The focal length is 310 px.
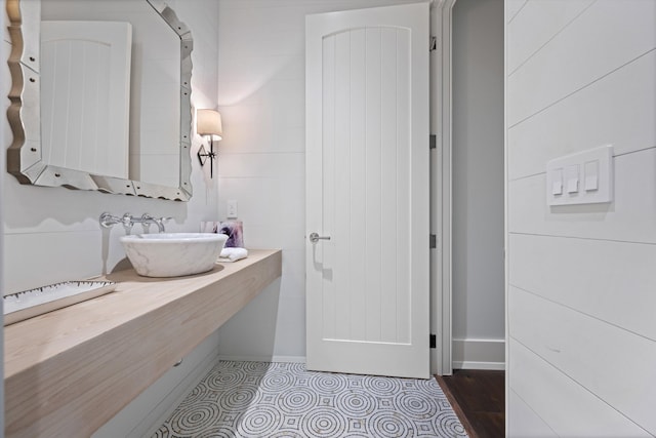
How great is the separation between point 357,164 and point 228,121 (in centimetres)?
98

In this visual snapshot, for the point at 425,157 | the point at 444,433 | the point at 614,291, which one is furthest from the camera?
the point at 425,157

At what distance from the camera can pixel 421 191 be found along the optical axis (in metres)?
1.90

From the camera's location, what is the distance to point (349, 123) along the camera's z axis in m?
1.95

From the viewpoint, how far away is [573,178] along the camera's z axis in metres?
0.67

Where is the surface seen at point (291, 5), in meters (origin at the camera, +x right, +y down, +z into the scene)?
(-0.25, -1.46, 2.12)

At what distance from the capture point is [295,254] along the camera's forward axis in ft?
7.00

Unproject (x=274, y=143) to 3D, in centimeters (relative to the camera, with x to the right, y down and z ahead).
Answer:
(-37, -52, 214)

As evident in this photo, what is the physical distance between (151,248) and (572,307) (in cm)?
126

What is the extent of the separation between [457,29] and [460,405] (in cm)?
227

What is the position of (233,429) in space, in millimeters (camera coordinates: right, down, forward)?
(-443, 981, 1446)

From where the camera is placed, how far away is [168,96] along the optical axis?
1650 mm

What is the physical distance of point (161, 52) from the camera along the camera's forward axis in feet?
5.18

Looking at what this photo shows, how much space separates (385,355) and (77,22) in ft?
7.01

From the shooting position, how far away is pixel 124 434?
1.28 meters

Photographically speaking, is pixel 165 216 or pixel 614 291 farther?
pixel 165 216

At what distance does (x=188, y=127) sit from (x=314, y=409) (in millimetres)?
1701

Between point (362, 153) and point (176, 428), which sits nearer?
point (176, 428)

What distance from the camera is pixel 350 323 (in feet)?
6.43

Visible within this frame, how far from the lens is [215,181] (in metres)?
2.14

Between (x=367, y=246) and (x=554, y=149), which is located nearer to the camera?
(x=554, y=149)

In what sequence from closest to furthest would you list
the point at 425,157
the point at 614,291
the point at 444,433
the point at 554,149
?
the point at 614,291, the point at 554,149, the point at 444,433, the point at 425,157

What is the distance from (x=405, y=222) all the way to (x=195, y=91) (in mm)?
1520
